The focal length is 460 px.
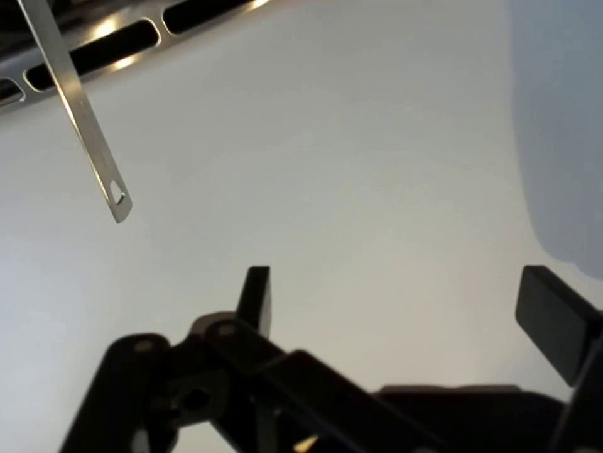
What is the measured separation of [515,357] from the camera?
51.1cm

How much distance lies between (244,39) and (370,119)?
16.8 cm

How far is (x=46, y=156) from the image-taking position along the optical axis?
1.734 feet

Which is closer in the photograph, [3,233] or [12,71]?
[12,71]

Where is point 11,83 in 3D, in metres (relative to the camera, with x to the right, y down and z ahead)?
(-0.297, -0.147, 0.476)

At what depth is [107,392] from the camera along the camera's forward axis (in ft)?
0.30

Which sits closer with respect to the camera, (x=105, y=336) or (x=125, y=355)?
(x=125, y=355)

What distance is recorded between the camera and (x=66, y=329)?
20.62 inches

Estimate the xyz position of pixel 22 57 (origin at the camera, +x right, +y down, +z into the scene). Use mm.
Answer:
(-270, -163, 450)

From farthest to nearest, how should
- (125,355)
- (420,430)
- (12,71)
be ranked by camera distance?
1. (12,71)
2. (125,355)
3. (420,430)

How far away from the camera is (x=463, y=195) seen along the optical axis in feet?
1.70

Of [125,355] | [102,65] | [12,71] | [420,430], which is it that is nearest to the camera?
[420,430]

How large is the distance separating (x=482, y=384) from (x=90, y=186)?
495 mm

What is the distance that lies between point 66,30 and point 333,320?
0.40 metres

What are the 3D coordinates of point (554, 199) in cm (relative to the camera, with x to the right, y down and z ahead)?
(28.4, -3.1, 51.6)

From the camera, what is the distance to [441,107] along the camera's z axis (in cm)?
52.0

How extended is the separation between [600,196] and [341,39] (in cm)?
34.0

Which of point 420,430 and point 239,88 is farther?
point 239,88

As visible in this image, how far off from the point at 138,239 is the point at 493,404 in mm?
488

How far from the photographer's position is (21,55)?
1.471 feet

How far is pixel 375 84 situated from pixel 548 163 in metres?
0.21

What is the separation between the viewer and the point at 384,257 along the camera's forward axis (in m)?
0.52

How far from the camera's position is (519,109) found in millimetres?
519
